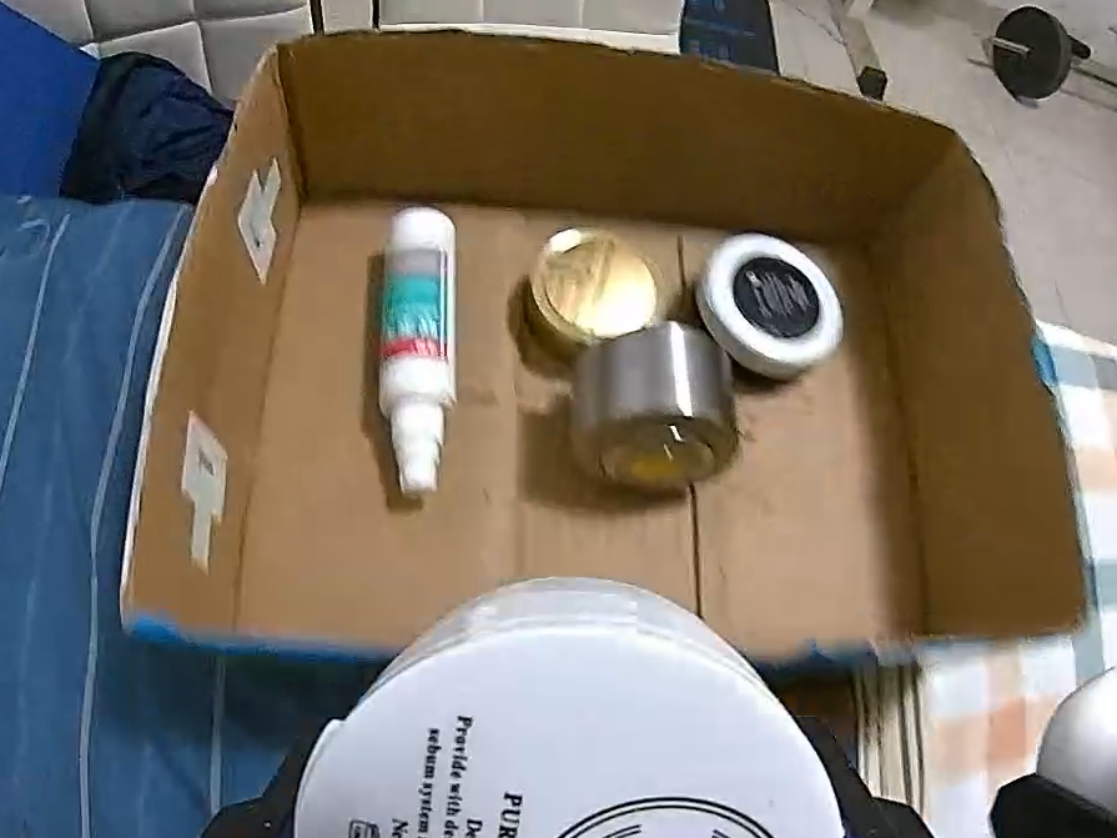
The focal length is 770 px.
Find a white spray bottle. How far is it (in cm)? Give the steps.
Location: (414, 346)
Opposite edges: (378, 354), (454, 354)
Size in pixels = 454 - 378 = 76 px
Real size ≈ 3.3 cm
Depth = focal length × real size / size in pixels = 770 × 3.3 / 76 = 33.4 cm
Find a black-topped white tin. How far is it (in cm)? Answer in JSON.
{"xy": [773, 302], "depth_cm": 35.0}
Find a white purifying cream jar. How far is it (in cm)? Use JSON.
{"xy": [567, 833], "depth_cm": 8.2}
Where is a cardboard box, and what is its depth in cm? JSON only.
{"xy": [995, 477], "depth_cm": 30.5}
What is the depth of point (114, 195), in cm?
62.2
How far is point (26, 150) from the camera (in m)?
0.556
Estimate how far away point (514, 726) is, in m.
0.081
